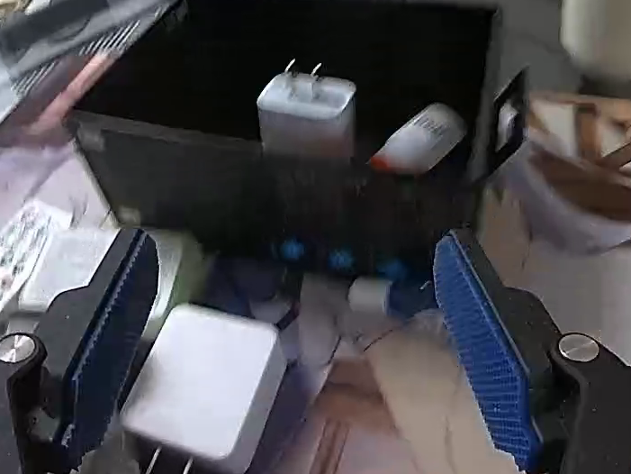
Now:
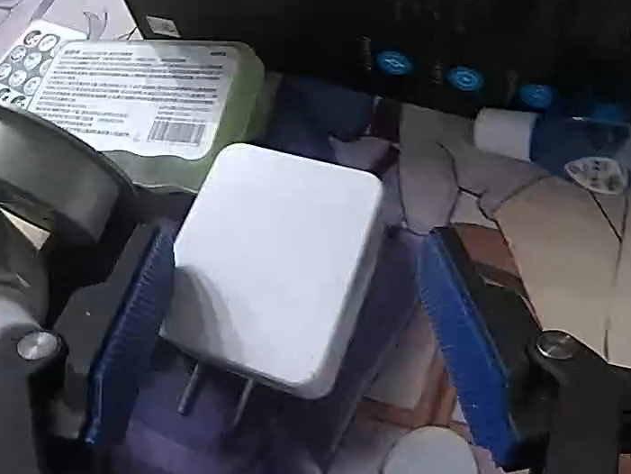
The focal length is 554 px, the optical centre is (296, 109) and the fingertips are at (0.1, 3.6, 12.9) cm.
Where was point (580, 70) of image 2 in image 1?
[418, 252]
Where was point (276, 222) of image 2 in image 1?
[206, 358]
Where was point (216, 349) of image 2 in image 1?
[166, 437]
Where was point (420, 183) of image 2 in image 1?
[312, 331]
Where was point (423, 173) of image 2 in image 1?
[314, 324]
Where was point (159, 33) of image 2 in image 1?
[127, 219]
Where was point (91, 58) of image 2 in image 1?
[76, 242]
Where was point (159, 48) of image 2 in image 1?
[127, 233]
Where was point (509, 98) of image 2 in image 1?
[371, 271]
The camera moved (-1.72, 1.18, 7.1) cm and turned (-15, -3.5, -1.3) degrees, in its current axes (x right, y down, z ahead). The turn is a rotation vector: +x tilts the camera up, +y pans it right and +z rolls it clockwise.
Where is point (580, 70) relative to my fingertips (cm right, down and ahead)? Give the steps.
In image 1: (418, 252)
Lens distortion: too large to triangulate
Estimated depth ≈ 13.0 cm
Right of the camera ≈ 7.4 cm
Down from the camera ≈ -1.0 cm
Offset = (right, down, depth) − fingertips = (7.4, -1.0, 13.0) − (0.1, 3.6, 12.9) = (7.3, -4.6, 0.1) cm
Between the fingers? no
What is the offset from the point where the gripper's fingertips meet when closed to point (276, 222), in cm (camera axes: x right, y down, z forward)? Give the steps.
In image 1: (206, 358)
Lens distortion: too large to triangulate
Estimated depth ≈ 12.9 cm
Right of the camera = (x − centre x) × depth / focal length = (276 − 296) × 12.9 / 554 = -0.5 cm
Down from the camera = (y − centre y) × depth / focal length = (222 − 109) × 12.9 / 554 = 2.6 cm
Offset = (right, down, depth) − fingertips = (-0.5, 2.6, 12.9) − (0.1, 3.6, 12.9) = (-0.6, -1.0, 0.0) cm
Between the fingers? yes
